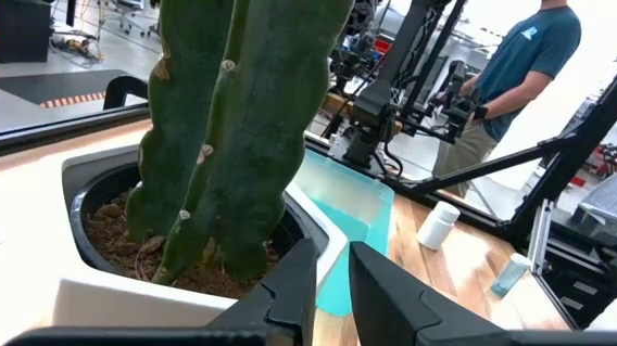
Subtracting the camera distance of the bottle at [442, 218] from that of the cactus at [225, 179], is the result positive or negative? negative
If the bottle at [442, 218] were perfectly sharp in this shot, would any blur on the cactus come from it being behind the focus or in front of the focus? in front of the focus
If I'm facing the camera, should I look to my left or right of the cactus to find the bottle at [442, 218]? left
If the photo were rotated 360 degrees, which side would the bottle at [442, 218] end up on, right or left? right
